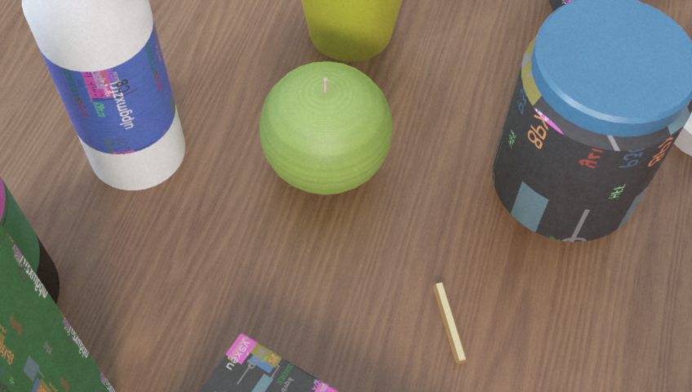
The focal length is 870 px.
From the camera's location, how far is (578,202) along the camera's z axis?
18.69 inches

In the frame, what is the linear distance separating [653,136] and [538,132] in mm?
56

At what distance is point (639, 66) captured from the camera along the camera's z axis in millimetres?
431

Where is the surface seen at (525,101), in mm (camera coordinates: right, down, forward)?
(93, -49, 450)

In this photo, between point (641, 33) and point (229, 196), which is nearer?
point (641, 33)

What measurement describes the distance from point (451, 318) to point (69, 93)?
9.46 inches

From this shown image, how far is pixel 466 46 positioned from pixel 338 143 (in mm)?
164

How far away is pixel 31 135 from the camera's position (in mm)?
553

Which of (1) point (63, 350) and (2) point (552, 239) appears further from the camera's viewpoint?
(2) point (552, 239)

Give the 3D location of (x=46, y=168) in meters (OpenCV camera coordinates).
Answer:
(-0.186, -0.017, 0.541)

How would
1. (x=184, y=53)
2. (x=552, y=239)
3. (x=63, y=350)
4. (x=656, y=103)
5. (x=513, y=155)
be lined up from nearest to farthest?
(x=63, y=350)
(x=656, y=103)
(x=513, y=155)
(x=552, y=239)
(x=184, y=53)

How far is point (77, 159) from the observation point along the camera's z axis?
0.54m

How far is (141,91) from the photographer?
463 mm

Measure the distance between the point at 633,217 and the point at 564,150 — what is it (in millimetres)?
113

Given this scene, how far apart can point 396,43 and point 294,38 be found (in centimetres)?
7.0

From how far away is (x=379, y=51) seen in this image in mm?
589

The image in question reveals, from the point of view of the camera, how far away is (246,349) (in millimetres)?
445

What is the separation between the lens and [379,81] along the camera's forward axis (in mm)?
579

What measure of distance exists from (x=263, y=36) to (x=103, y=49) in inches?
7.43

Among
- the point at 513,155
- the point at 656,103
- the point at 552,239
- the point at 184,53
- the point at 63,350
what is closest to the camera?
the point at 63,350

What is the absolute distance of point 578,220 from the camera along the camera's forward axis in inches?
19.30

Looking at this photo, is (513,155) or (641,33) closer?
(641,33)

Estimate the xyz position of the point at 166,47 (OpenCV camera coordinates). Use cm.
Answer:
(-12.2, -10.1, 59.2)
